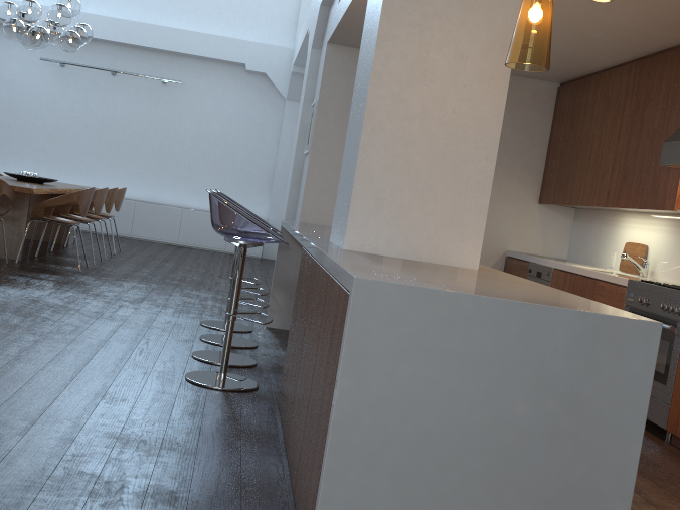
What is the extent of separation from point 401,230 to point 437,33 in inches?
33.8

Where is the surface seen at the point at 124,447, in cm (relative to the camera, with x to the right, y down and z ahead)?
(-83, 74, 342)

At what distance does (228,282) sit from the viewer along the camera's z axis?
32.4ft

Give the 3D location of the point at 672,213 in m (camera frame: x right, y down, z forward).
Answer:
(2.42, -0.30, 6.57)

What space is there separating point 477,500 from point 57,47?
510 inches

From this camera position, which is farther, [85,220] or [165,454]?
[85,220]

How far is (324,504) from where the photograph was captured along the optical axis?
8.23 ft

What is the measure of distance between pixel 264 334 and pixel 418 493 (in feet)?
13.8

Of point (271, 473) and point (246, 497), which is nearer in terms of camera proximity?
point (246, 497)

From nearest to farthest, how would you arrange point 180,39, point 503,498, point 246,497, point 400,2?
point 503,498, point 246,497, point 400,2, point 180,39

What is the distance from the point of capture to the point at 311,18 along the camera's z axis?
9.87 metres

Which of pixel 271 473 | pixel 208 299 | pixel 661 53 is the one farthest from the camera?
pixel 208 299

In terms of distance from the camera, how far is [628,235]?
290 inches

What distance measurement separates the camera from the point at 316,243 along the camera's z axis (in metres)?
3.95

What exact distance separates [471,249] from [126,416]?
1.66 metres

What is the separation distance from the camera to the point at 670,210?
5.94 meters

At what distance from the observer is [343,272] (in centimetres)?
273

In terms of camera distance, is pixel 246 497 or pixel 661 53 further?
pixel 661 53

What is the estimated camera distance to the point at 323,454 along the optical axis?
256 cm

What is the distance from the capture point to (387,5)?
3786 mm

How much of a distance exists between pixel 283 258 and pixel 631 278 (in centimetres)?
259

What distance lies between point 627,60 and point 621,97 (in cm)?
29

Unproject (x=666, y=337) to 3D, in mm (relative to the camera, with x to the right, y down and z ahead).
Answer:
(1907, 481, 5274)
